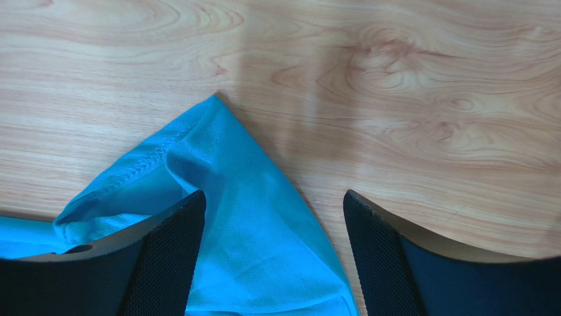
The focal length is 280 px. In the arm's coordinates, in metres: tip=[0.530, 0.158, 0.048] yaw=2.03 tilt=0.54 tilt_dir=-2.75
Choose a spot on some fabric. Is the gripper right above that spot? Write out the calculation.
Fabric: at (269, 272)
Where the gripper would land: (275, 174)
Offset right in the picture: about -0.005 m
Offset up in the picture: about -0.072 m
Picture right, in the arm's axes = (cos(yaw), sin(yaw)) = (cos(2.03), sin(2.03)) = (-0.443, 0.896)
Picture up, in the arm's axes = (-sin(yaw), cos(yaw)) = (-0.896, -0.443)
Move = offset right * picture right + offset up * picture up = -0.005 * (-0.443, 0.896) + (-0.072) * (-0.896, -0.443) = (0.067, 0.027) m
Target = tip + move = (0.530, 0.158) + (0.067, 0.027) = (0.597, 0.185) m
Length of the move = sqrt(0.067^2 + 0.027^2) = 0.072 m
Lined up (within 0.02 m)? 0.072 >= 0.02, so no
